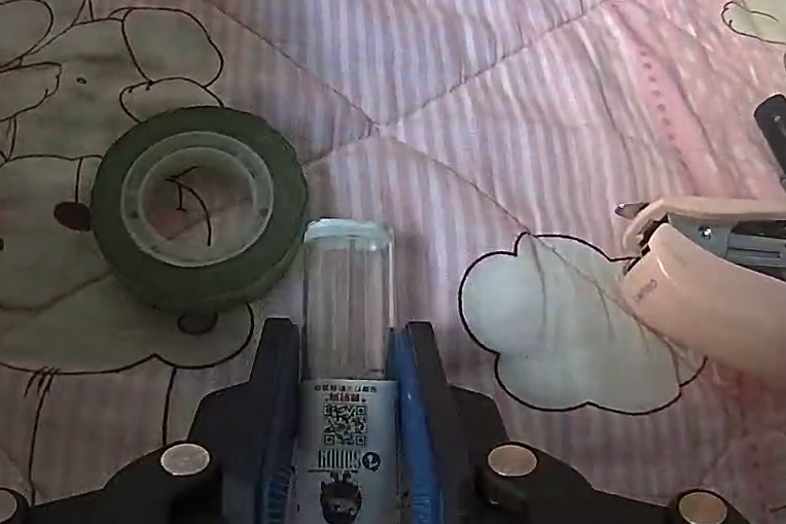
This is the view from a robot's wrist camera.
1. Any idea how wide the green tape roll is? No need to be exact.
about 5 cm
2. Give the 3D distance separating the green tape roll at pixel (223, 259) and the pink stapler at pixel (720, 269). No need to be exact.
about 11 cm
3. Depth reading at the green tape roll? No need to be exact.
about 13 cm
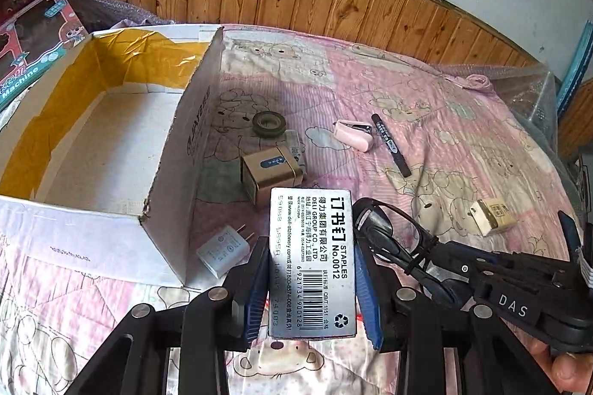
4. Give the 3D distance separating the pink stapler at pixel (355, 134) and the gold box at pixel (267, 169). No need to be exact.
about 16 cm
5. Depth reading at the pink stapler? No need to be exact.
about 37 cm
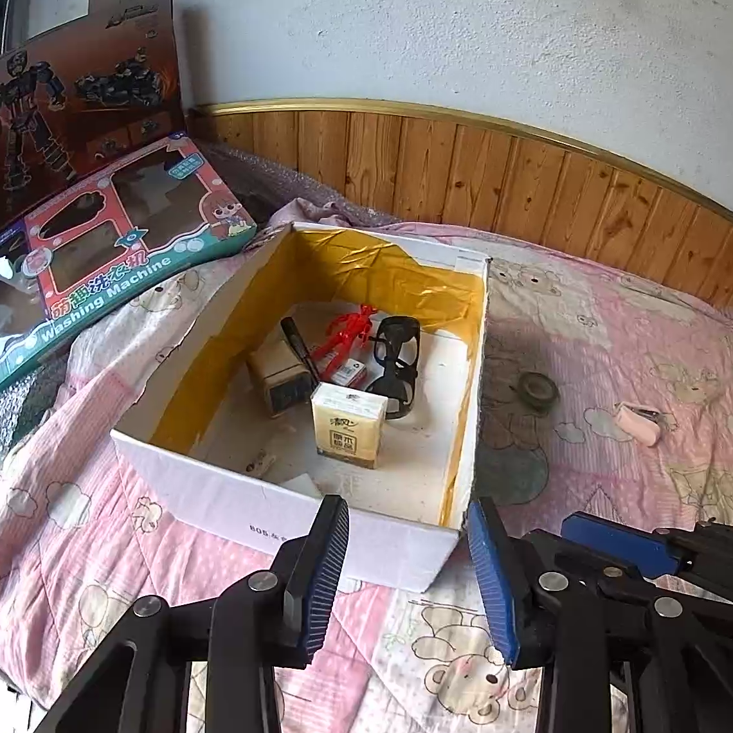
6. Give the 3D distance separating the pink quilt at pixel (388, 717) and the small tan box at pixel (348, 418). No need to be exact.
about 22 cm
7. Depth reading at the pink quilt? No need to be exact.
about 21 cm
